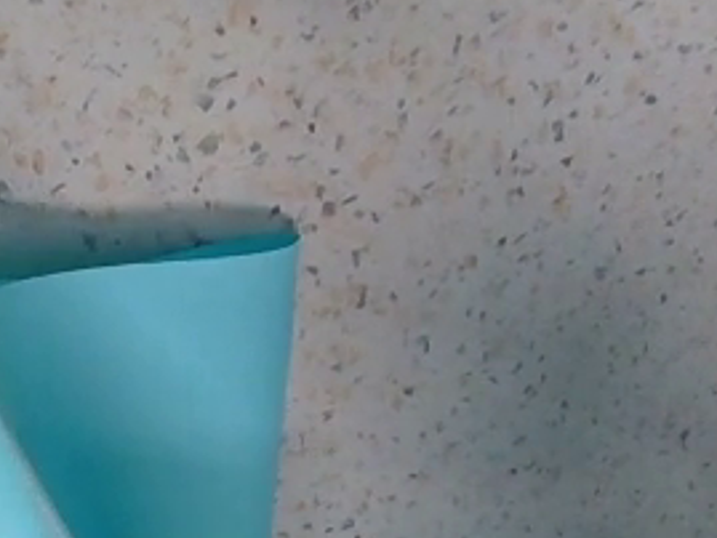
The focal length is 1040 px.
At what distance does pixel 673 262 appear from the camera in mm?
267

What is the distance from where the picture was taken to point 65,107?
15.8cm

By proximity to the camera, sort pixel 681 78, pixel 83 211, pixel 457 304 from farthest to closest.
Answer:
pixel 681 78 → pixel 457 304 → pixel 83 211

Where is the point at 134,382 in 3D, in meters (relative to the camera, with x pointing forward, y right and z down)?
(0.177, -0.039, 0.020)

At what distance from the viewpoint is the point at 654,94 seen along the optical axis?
0.799ft

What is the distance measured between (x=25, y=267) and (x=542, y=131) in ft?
0.37

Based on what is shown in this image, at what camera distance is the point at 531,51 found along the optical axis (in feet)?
0.71

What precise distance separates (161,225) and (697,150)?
0.464 feet

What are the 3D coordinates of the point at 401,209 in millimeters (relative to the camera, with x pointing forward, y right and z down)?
(206, 8, -11)

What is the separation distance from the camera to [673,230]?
263 mm

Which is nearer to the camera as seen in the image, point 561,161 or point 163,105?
point 163,105

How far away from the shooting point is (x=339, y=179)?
19.5cm

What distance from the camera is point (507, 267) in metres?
0.23

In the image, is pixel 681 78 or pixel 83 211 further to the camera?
pixel 681 78

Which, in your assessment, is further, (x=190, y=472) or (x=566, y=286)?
(x=566, y=286)

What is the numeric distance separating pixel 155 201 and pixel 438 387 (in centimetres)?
8.4

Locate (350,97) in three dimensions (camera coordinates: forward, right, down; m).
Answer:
(0.192, -0.002, -0.030)

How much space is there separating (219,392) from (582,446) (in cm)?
11.6

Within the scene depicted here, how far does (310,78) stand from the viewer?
0.607 feet

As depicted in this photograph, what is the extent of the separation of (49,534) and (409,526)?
0.313ft

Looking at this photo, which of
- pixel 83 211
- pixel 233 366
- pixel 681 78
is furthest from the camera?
pixel 681 78

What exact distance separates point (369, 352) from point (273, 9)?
7.1 cm

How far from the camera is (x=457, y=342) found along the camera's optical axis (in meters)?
0.23
